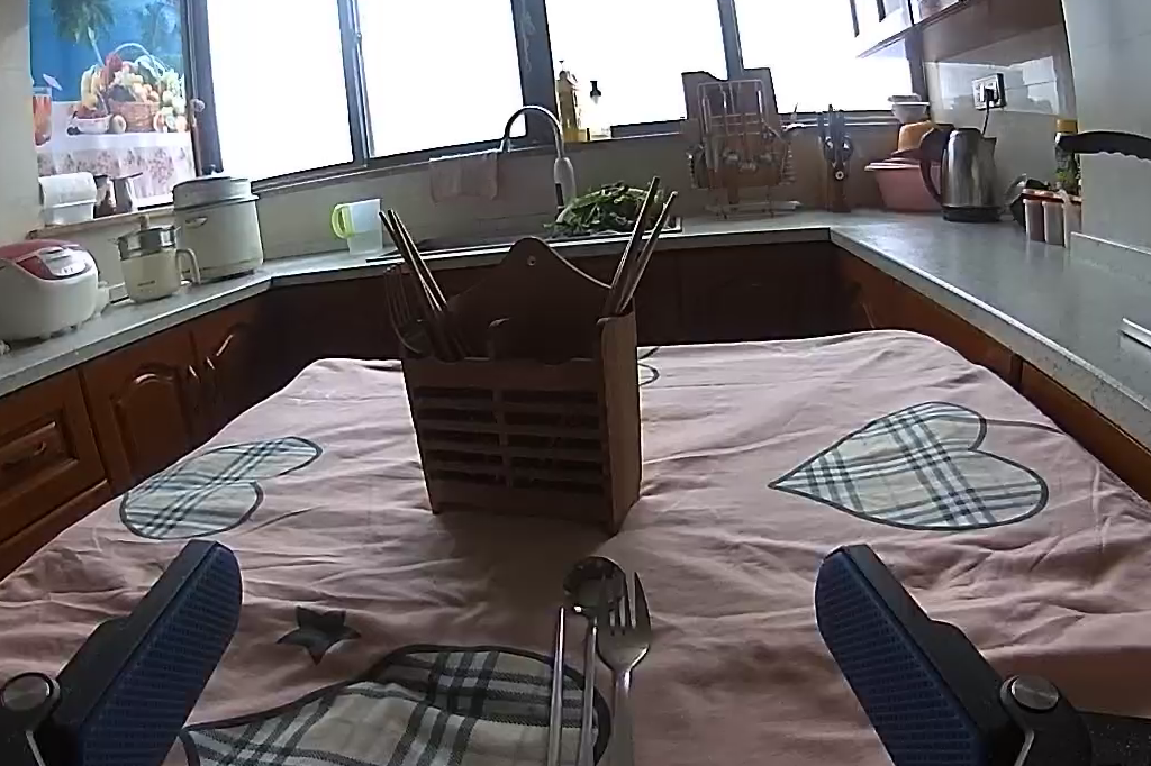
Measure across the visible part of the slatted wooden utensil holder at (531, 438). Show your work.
Real span ≈ 18.8 cm
Edge pixels: (516, 245), (526, 515)
Span in the image = √((526 - 516)² + (515 - 245)²) = 270 px
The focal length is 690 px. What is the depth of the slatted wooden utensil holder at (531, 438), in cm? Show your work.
Depth = focal length × real span / span in the image = 690 × 18.8 / 270 = 48.0 cm
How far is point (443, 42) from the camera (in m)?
2.29
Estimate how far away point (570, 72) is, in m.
2.05
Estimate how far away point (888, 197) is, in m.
1.73
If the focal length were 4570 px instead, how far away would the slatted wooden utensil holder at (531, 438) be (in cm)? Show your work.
Depth = focal length × real span / span in the image = 4570 × 18.8 / 270 = 318.2 cm
